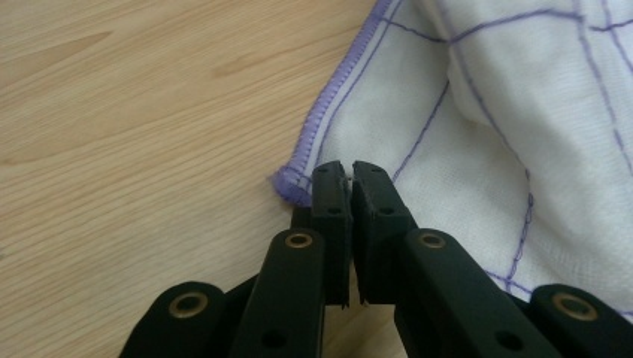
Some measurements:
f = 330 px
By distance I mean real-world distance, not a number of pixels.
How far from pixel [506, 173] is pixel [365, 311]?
6.1cm
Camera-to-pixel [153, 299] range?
10.4cm
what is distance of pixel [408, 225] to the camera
7.4cm
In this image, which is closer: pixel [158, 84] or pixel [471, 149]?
pixel [471, 149]
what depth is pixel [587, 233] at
9.0cm
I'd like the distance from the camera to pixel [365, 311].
9.9cm
